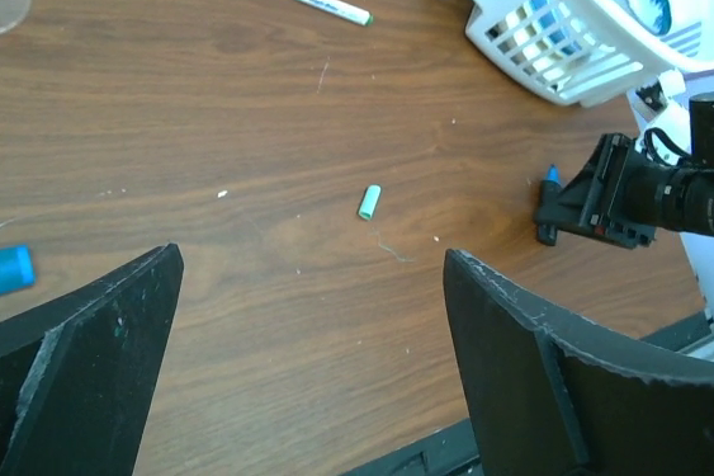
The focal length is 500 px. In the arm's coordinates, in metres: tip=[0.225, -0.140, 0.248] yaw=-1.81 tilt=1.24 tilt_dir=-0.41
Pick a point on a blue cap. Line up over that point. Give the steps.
Blue cap: at (1, 269)
Spot straight below the gripper: (171, 320)
Offset right in the image ≈ -0.107 m
Offset up in the image ≈ 0.024 m
Image right, in the arm's axes = (cos(yaw), sin(yaw)) = (cos(-1.81), sin(-1.81)) = (-0.237, -0.972)
Image up, in the arm's axes = (-sin(yaw), cos(yaw)) = (0.972, -0.237)
Move = offset right * image right + offset up * image up = -0.107 * (-0.237, -0.972) + 0.024 * (0.972, -0.237) = (0.049, 0.098) m
Goal = tip + move = (0.225, -0.140) + (0.049, 0.098) = (0.274, -0.042) m
Distance to move = sqrt(0.049^2 + 0.098^2) = 0.110 m
Lined up to begin with (within 0.02 m)? 0.110 >= 0.02, so no
